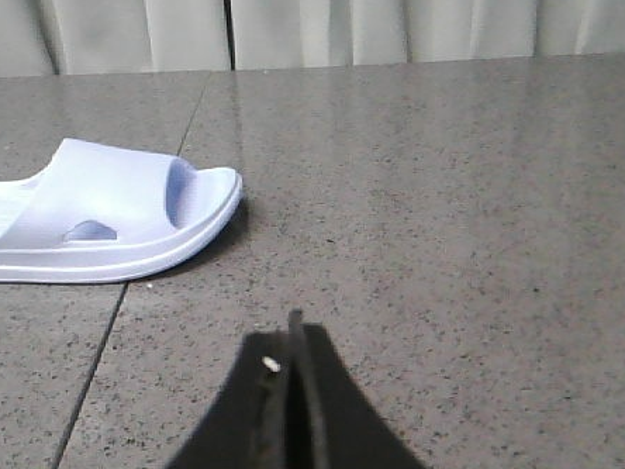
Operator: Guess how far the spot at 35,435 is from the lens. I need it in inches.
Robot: Depth: 12.5 inches.
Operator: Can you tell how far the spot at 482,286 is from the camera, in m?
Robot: Maybe 0.405 meters.
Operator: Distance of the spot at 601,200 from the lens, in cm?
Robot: 48.5 centimeters from the camera.
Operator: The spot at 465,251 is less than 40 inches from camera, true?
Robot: Yes
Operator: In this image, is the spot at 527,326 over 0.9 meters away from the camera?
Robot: No
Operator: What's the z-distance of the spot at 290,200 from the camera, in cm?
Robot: Estimated at 49.8 centimeters.
